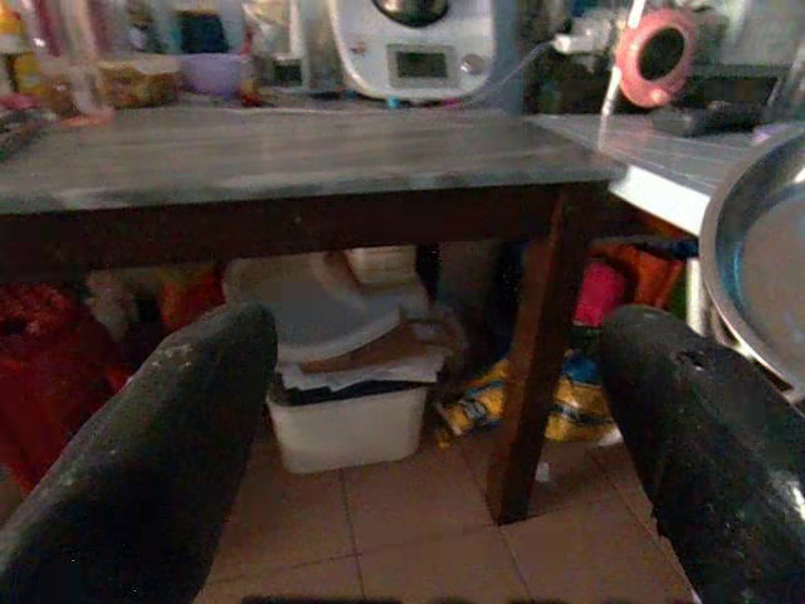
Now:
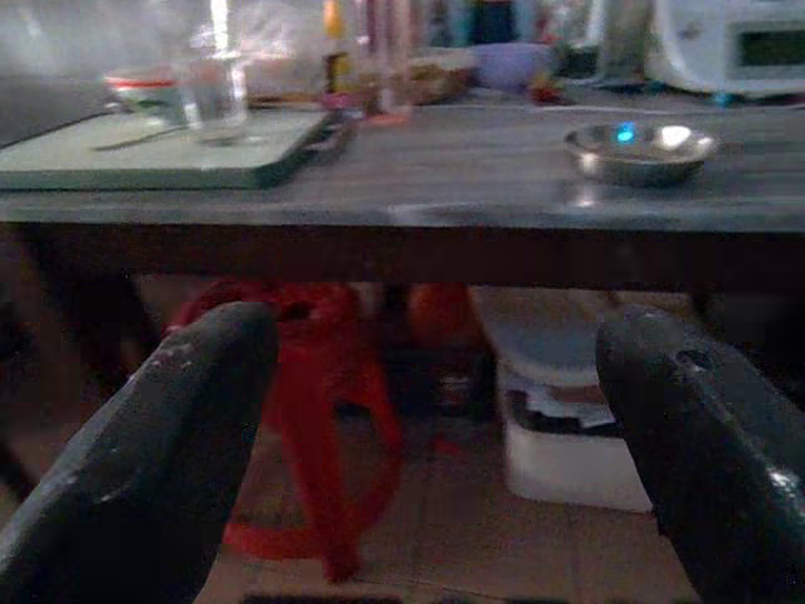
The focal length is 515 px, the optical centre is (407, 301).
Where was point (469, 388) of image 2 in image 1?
hidden
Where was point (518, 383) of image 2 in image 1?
[276, 366]
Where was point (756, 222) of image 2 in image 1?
[373, 183]
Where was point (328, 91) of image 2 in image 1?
[12, 92]
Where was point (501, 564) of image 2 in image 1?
[281, 538]
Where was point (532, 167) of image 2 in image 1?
[213, 155]
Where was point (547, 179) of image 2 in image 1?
[223, 163]
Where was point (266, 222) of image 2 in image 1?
out of view
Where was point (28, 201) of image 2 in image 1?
out of view
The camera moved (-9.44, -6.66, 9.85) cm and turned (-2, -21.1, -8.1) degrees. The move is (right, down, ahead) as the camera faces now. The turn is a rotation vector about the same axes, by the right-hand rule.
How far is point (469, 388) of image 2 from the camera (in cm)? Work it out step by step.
In image 1: hidden, so can't triangulate
Depth ≈ 109.4 cm
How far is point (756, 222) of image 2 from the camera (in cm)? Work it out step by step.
In image 1: (373, 183)
Lens distortion: small
Without the rotation = (373, 183) rotated by (2, 21.1, 8.1) degrees = (588, 167)
Parallax in x = 588 - 756 = -168 px
Pixels from centre = 588 - 407 = 181 px
Depth = (focal length × move right - pixels from centre × move ahead) / parallax = (515 × (-9.44) - 181 × 9.85) / (-168) = (-4861.6 - 1782.85) / (-168) = -6644.45 / (-168) = 39.6 cm
